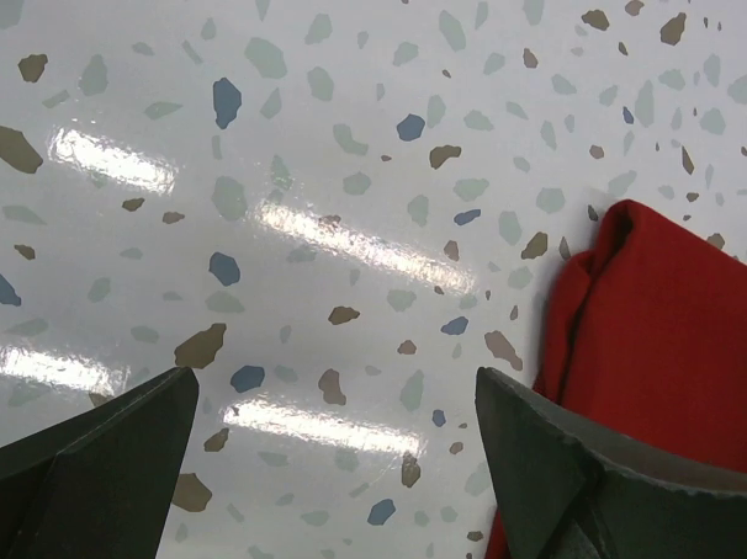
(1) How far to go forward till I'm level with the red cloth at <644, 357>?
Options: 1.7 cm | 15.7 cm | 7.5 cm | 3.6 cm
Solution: 7.5 cm
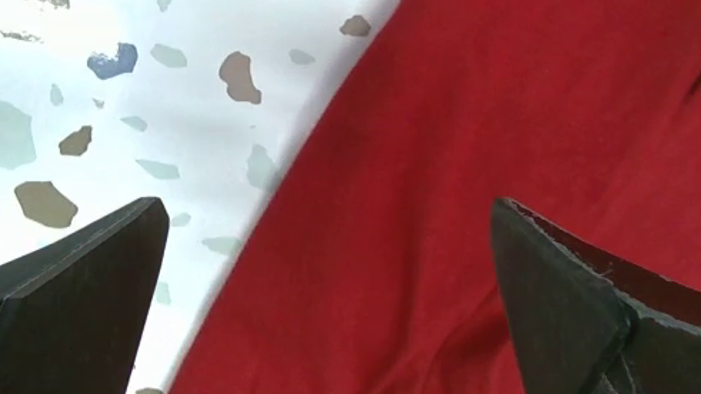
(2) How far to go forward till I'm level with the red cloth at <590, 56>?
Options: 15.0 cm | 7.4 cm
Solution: 7.4 cm
